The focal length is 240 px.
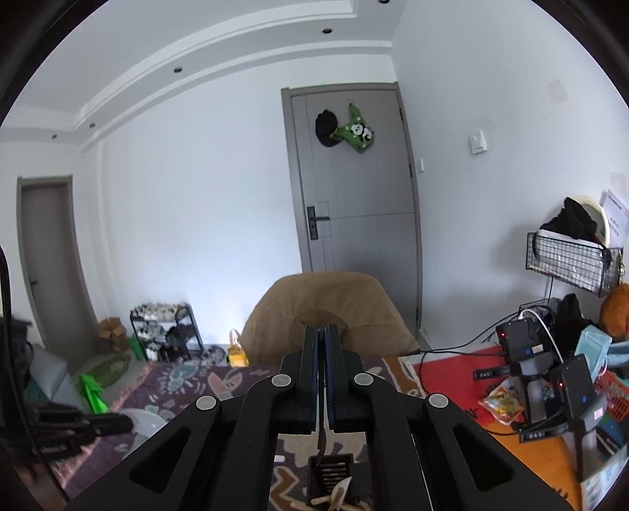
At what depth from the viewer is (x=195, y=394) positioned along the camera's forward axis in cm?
45.4

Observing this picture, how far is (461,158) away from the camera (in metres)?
0.888

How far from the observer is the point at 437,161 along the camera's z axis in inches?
45.26

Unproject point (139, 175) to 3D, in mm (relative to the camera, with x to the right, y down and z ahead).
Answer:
(-1574, -835, 1578)

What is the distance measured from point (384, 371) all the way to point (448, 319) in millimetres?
989

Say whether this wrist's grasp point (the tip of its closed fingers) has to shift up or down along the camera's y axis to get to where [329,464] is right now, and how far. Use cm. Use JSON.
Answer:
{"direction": "down", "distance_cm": 16.0}

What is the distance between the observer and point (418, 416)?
0.065 m

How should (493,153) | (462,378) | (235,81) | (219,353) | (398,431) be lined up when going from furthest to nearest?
1. (219,353)
2. (235,81)
3. (493,153)
4. (462,378)
5. (398,431)

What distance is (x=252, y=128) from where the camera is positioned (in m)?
1.488

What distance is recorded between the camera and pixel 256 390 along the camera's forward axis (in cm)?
7.2

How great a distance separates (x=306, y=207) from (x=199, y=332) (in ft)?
4.636

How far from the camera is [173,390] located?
0.459 meters

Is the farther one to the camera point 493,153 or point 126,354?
point 126,354

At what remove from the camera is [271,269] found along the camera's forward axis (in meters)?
1.747

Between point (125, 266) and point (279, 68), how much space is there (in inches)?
86.83

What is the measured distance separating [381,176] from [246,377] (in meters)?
1.503

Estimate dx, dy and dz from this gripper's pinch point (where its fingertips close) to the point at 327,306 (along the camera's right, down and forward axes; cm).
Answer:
(2.7, 7.1, 60.5)

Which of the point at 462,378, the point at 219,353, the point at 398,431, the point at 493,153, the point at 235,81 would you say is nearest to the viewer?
the point at 398,431

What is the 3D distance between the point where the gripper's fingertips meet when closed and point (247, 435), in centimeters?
7.9

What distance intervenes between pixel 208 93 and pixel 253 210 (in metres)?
1.101

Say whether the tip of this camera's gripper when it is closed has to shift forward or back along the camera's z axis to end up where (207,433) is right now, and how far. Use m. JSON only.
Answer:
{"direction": "back", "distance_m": 0.076}

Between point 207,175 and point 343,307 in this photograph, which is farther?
point 207,175

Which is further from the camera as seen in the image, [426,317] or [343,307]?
[426,317]

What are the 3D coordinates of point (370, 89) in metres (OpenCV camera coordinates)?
(0.383, -1.326, 1.378)

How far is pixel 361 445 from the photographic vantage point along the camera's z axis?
309 mm

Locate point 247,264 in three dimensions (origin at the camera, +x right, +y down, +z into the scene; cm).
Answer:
(-52.5, -4.9, 174.4)

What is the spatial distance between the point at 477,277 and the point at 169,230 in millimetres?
2112
